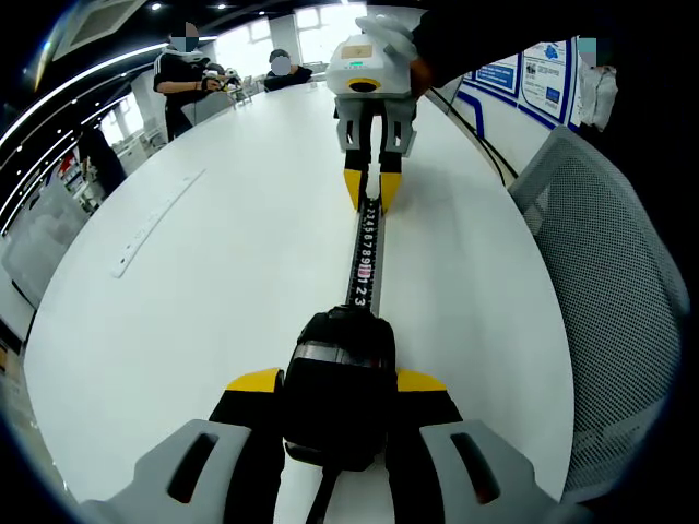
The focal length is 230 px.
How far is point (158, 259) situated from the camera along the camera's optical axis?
9.75 inches

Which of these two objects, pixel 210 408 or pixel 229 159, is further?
pixel 229 159

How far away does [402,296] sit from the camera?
19.0 centimetres

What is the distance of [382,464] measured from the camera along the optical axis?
0.343ft

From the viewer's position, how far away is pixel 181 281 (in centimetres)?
22.0

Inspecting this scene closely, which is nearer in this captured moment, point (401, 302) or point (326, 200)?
point (401, 302)

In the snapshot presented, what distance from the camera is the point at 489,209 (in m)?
0.256

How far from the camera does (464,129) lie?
2.228 m

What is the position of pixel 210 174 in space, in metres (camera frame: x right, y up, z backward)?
(-0.276, 0.192, -0.395)

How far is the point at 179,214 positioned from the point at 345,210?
0.283 meters

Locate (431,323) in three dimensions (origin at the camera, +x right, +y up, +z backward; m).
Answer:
(0.070, -0.045, -0.171)

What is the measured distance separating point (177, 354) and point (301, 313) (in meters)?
0.130

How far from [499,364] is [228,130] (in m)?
0.904

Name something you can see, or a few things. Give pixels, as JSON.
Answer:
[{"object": "grey mesh chair", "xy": [612, 274]}]

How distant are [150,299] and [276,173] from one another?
0.891 feet

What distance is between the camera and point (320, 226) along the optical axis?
252 millimetres

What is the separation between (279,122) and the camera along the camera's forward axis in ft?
1.890

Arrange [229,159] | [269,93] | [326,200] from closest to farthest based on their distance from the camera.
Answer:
[326,200] → [229,159] → [269,93]
